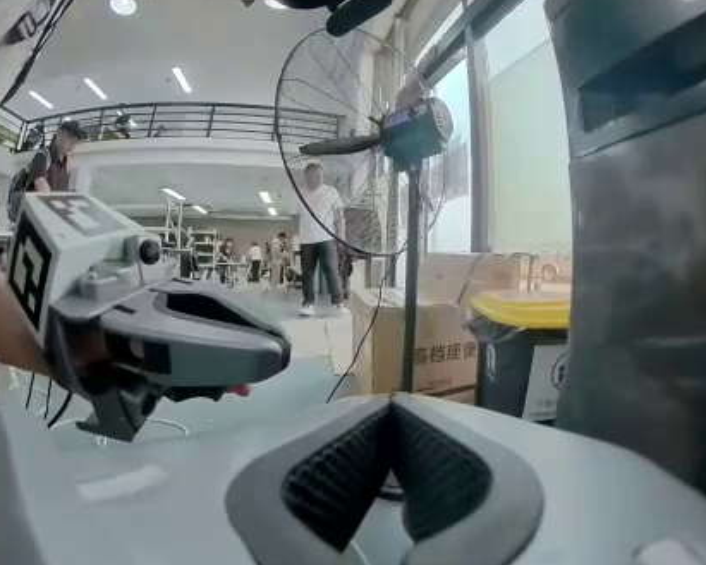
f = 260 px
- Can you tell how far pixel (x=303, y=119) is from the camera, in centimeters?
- 57.3 centimeters
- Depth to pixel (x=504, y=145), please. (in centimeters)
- 131.6 centimeters
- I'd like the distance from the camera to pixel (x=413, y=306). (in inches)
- 29.0 inches
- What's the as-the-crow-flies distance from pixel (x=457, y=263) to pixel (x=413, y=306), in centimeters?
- 50.8 centimeters
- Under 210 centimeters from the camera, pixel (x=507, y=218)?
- Yes
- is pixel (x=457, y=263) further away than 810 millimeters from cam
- Yes
